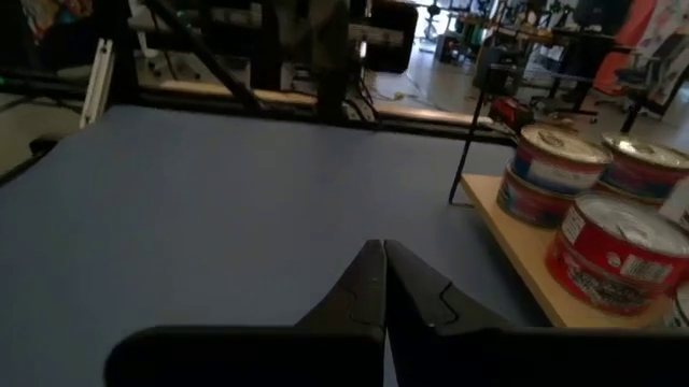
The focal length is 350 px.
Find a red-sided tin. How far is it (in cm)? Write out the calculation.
Position in the image: (536, 205)
Opposite edges: (520, 220), (537, 188)
Apparent size = √((537 - 520)² + (220 - 188)²) = 36 px
Physical size ≈ 3.9 cm
Distance = focal length · physical size / apparent size = 350 · 3.9 / 36 = 37.9 cm
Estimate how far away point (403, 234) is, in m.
0.40
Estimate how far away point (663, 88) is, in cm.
382.3
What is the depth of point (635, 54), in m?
3.82
